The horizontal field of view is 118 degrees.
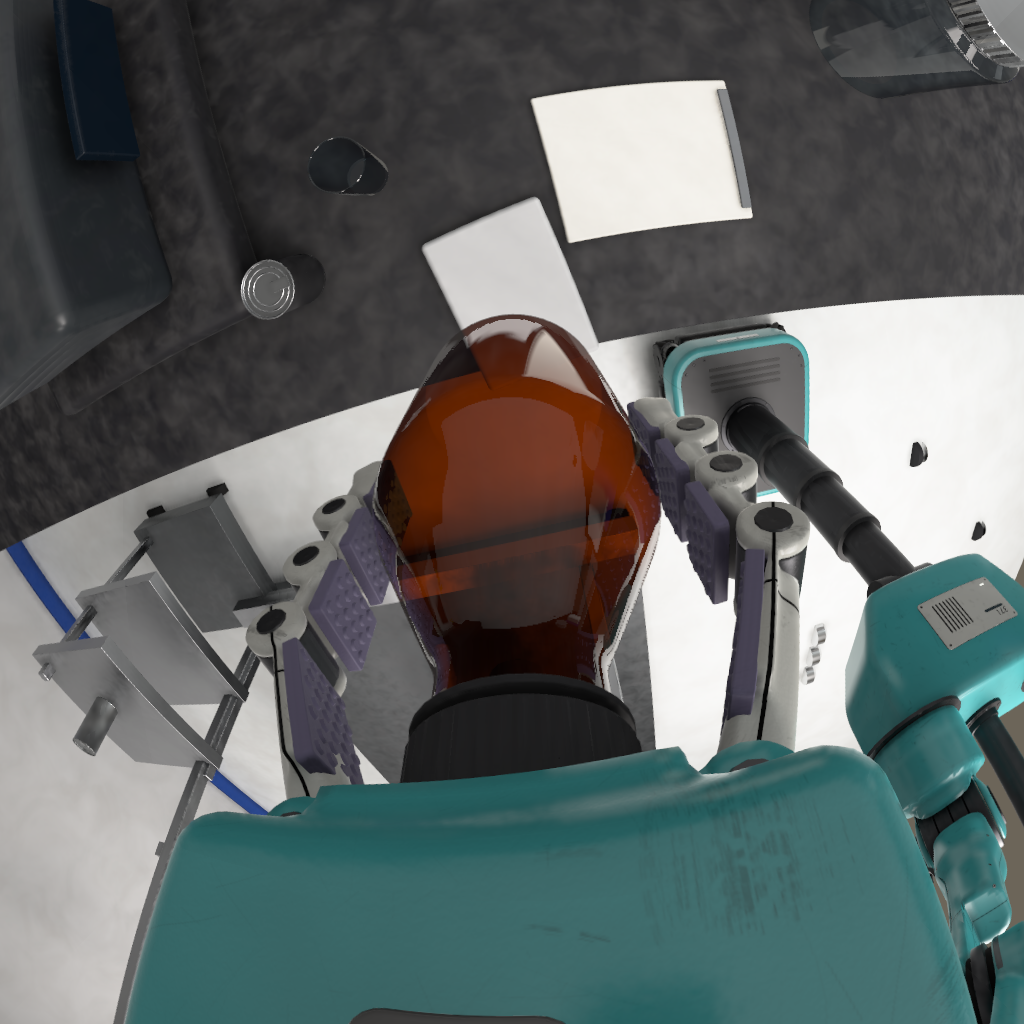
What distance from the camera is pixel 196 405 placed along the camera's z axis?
660 mm

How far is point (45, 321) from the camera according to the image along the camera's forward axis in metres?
0.299

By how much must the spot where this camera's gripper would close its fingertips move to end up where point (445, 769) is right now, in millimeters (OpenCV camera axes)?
(-9, 42, -92)

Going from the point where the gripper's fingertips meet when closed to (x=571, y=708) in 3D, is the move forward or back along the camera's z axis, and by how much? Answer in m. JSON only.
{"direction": "back", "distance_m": 0.086}

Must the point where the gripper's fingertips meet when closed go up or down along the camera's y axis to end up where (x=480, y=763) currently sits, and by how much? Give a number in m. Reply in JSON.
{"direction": "down", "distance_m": 0.040}

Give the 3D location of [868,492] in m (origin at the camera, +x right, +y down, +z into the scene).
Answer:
(1.591, -0.087, 1.815)

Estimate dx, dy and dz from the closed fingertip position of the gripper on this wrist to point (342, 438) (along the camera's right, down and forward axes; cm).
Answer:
(-60.1, -25.1, 152.3)

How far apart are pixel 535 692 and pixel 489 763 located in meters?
0.014

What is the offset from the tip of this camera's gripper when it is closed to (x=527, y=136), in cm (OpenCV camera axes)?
(1.8, -45.2, 33.8)

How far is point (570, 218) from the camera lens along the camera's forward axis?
21.20 inches

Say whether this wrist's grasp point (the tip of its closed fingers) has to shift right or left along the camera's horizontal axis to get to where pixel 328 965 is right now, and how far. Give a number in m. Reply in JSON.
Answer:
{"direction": "left", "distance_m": 0.017}

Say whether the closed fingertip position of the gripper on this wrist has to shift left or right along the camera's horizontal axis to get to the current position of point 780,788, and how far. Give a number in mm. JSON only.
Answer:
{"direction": "right", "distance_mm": 23}

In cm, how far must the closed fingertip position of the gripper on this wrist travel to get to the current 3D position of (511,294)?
51.0

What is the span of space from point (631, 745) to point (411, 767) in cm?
3.2

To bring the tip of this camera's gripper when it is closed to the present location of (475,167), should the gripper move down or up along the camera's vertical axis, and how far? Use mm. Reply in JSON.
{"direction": "up", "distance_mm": 415}

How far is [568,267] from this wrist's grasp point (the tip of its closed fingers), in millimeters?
532

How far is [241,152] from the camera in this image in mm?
469

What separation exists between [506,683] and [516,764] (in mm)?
13

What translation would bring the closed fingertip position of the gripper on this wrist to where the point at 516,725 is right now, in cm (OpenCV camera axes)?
(0.0, 3.7, -9.0)

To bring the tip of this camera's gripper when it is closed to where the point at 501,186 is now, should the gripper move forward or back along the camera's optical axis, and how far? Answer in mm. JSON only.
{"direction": "forward", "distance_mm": 373}
